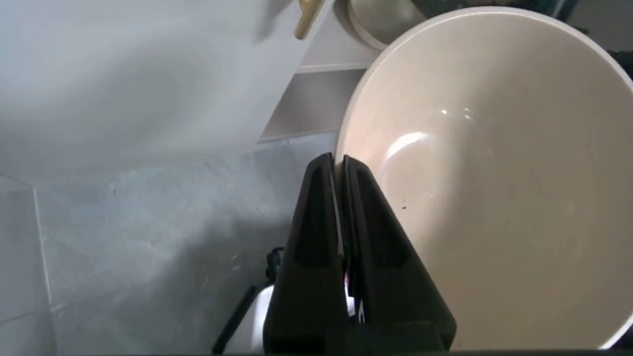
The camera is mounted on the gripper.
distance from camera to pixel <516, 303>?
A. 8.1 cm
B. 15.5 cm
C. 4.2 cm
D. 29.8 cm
B. 15.5 cm

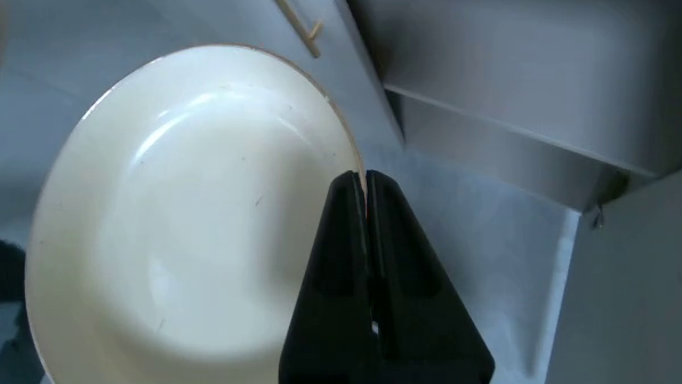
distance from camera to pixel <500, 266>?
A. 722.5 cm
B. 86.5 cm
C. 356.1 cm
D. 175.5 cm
B. 86.5 cm

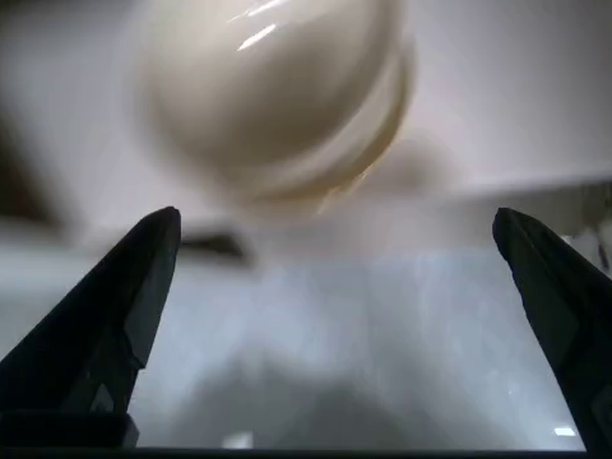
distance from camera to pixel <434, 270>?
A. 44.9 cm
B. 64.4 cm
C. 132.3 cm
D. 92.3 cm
B. 64.4 cm

